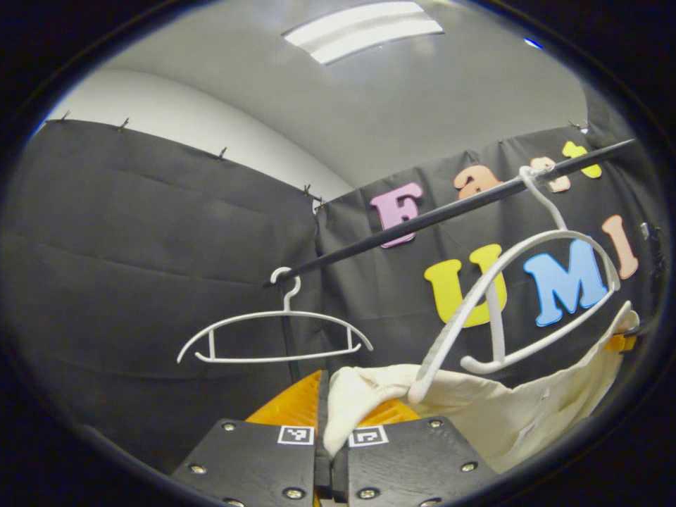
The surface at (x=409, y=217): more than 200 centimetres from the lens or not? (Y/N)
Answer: N
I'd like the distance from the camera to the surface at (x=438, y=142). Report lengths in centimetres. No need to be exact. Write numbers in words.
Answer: Two hundred nineteen centimetres
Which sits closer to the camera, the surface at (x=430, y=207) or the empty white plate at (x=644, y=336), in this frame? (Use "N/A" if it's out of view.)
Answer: N/A
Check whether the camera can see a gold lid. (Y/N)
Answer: N
